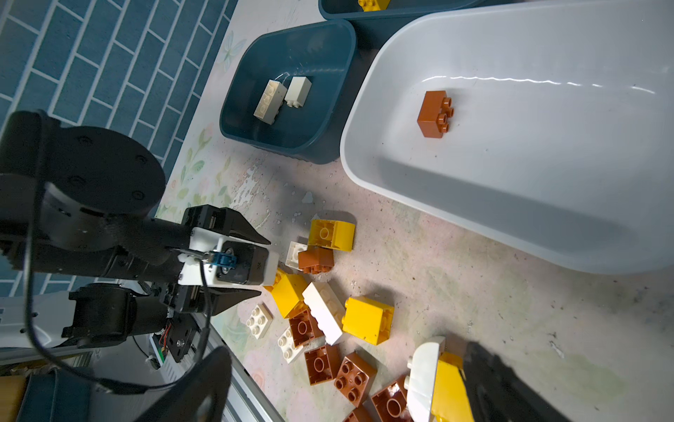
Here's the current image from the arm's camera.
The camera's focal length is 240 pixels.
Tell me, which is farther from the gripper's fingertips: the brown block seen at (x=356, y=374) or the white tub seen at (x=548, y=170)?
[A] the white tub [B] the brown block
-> A
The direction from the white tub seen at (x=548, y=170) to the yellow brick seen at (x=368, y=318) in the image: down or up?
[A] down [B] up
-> A
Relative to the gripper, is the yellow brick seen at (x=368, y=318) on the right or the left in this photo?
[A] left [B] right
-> B
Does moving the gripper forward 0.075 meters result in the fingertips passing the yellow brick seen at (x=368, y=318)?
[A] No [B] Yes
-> A
